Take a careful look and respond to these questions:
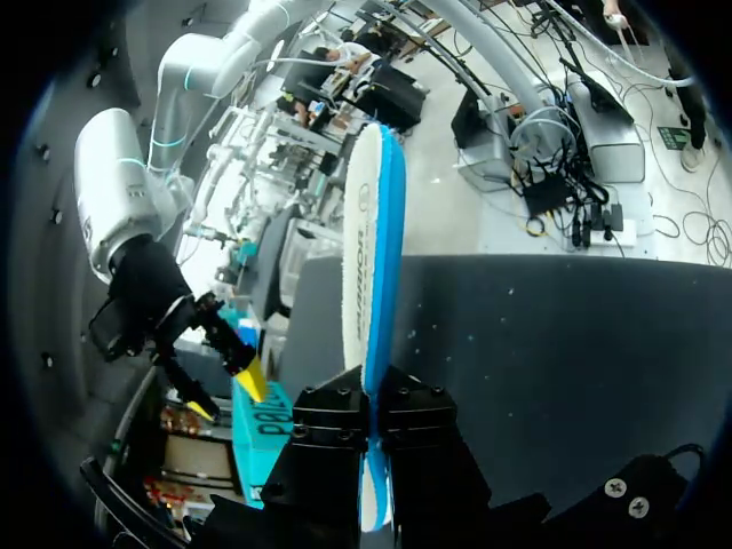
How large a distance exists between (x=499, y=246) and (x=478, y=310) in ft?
2.650

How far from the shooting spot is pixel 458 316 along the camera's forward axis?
0.259 m

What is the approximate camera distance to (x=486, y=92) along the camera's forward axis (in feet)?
2.906

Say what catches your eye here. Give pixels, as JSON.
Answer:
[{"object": "insole", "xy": [371, 263]}]

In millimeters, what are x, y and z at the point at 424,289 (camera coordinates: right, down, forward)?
(67, 11, 312)

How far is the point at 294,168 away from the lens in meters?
3.513

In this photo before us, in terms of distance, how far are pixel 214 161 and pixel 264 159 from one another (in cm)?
256.5

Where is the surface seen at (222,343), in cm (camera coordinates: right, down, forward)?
(-12.1, 5.0, 16.3)

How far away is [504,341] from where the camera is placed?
0.670 ft

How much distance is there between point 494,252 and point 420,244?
0.564 m

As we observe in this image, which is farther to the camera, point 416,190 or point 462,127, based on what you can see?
point 416,190

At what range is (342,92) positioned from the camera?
1.633 m

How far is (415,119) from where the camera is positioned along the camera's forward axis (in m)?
1.720

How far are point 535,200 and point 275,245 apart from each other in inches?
55.95

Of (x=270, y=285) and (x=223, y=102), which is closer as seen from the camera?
(x=270, y=285)

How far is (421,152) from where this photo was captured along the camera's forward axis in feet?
5.387

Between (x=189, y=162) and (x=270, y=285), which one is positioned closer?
(x=270, y=285)

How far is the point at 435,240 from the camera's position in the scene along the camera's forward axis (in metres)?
1.334
